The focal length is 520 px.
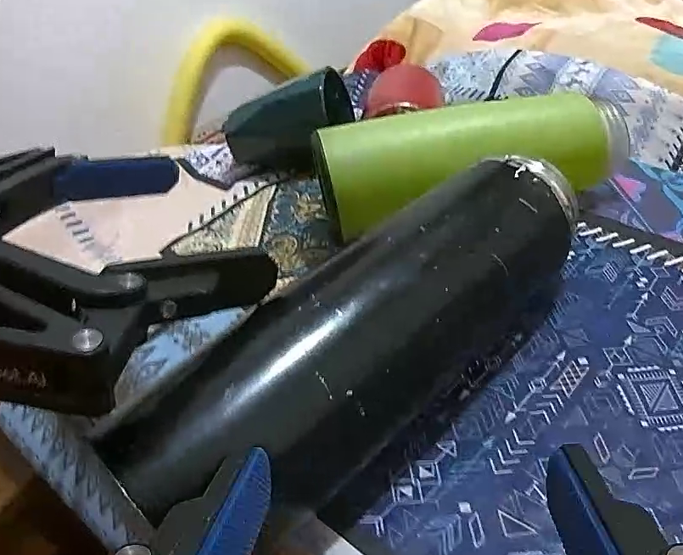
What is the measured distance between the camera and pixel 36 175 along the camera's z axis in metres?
0.178

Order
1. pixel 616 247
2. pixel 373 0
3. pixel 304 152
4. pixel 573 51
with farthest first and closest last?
1. pixel 373 0
2. pixel 573 51
3. pixel 304 152
4. pixel 616 247

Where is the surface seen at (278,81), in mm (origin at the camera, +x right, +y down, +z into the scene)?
(-194, -577, 1472)

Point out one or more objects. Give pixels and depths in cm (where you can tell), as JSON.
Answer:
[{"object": "long black bottle", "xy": [353, 322], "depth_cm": 14.7}, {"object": "dark teal cup", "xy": [293, 115], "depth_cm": 35.1}, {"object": "green tumbler", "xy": [463, 154]}]

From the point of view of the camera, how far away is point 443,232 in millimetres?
173

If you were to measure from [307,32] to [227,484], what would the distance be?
157.7 cm

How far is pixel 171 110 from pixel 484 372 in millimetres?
1267

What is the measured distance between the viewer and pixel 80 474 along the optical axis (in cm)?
26.3

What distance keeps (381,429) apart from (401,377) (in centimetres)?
1.6

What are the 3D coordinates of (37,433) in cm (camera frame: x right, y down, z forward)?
(-19.9, 9.3, 28.7)

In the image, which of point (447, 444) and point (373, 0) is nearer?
point (447, 444)

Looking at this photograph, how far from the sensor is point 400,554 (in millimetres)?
141

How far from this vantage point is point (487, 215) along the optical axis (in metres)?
0.181

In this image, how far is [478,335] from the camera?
168 millimetres

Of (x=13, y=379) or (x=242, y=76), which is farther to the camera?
(x=242, y=76)

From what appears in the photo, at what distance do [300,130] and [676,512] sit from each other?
0.314 meters

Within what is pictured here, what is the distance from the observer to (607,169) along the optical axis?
264mm

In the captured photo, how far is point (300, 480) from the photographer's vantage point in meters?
0.130
